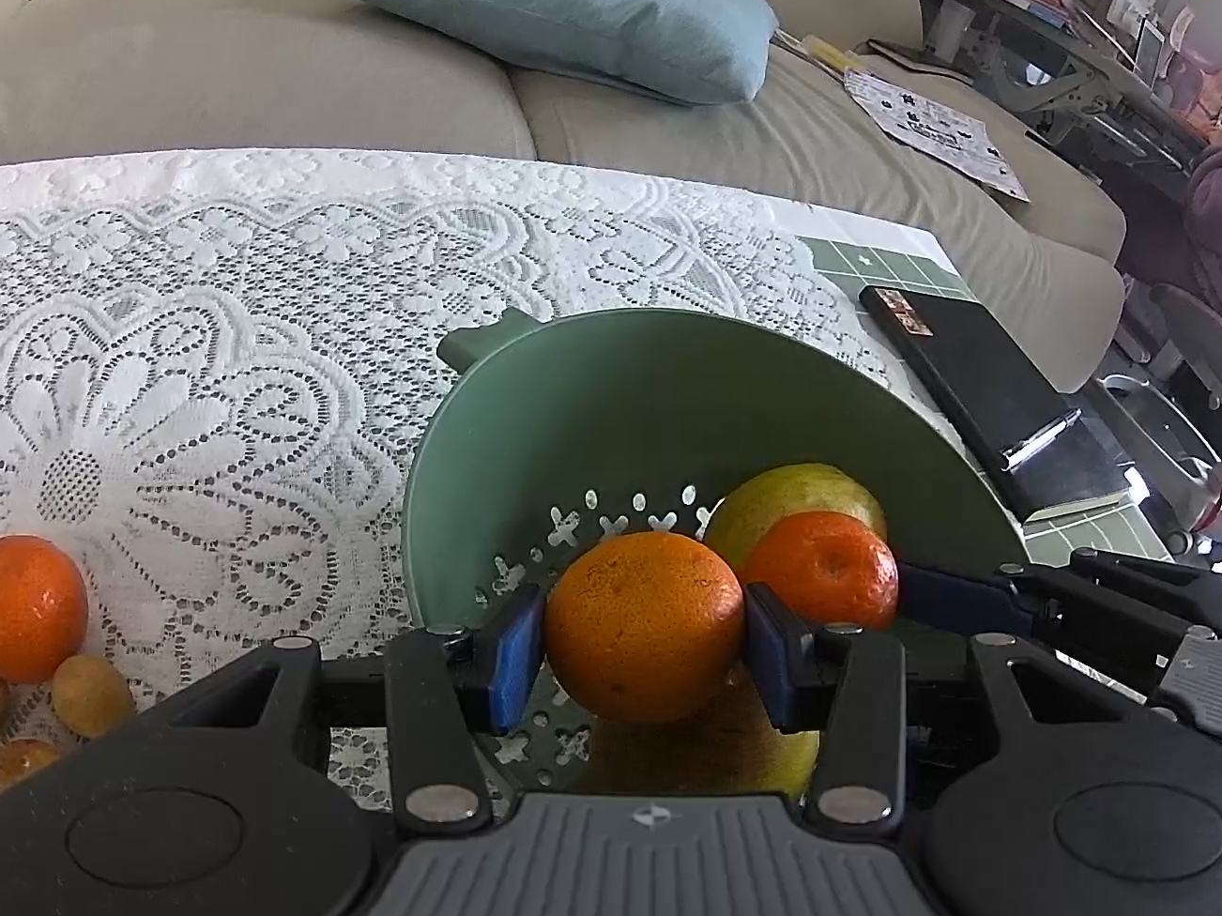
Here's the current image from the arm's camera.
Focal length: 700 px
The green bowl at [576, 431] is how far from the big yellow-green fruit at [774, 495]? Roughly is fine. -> 7 cm
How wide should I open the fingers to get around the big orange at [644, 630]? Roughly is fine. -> 4 cm
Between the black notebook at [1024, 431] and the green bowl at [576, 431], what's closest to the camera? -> The green bowl
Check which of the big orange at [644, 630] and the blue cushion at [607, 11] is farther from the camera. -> The blue cushion
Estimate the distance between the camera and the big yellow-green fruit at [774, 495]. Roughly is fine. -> 23 cm
